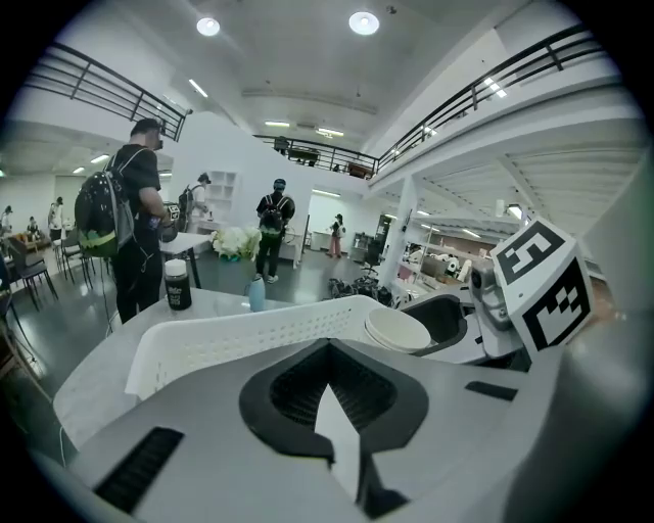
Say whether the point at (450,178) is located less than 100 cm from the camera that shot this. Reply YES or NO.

NO

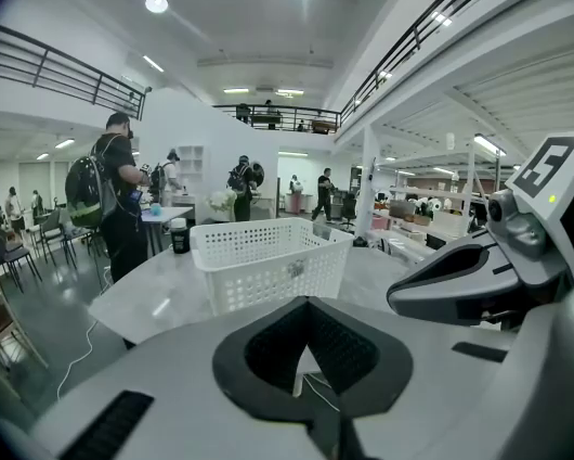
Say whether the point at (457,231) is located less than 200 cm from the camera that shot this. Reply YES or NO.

YES

